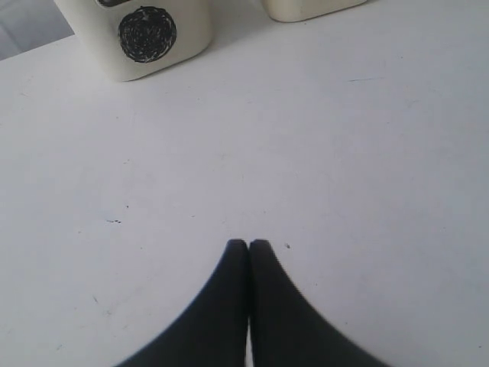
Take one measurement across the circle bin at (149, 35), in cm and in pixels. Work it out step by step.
Real size ≈ 15.5 cm
Edge pixels: (80, 40), (210, 40)
Size in the image = 210 - 80 = 130 px
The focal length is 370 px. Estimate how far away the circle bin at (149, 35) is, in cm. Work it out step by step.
Distance = focal length × real size / size in the image = 370 × 15.5 / 130 = 44.1 cm
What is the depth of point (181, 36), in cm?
45.8
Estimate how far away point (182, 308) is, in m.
0.250
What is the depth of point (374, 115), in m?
0.342
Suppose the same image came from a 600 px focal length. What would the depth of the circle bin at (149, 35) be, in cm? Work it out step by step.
Distance = focal length × real size / size in the image = 600 × 15.5 / 130 = 71.5 cm
